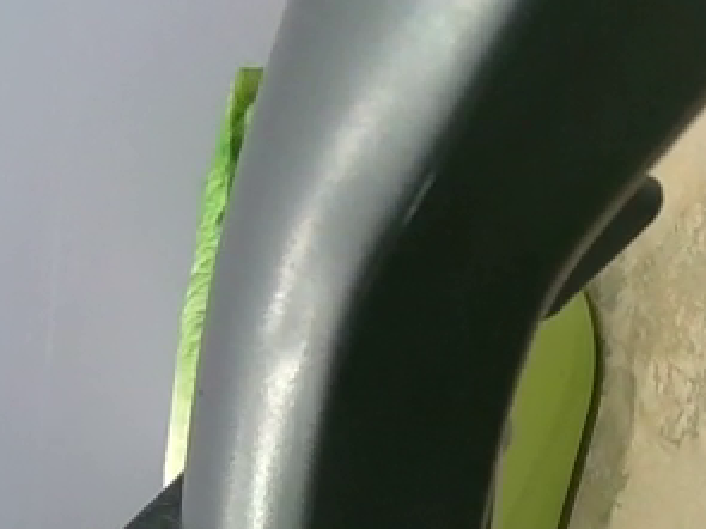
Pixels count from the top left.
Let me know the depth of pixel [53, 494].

About 25.1 in.

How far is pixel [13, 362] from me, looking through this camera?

The camera is 24.2 in from pixel [13, 362].

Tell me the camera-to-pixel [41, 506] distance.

25.1 in from the camera.

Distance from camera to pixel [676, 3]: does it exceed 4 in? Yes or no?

no

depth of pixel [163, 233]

It's roughly 24.6 in from the lens.

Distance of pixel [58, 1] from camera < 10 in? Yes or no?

no

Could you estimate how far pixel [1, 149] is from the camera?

I'd say 23.3 in.

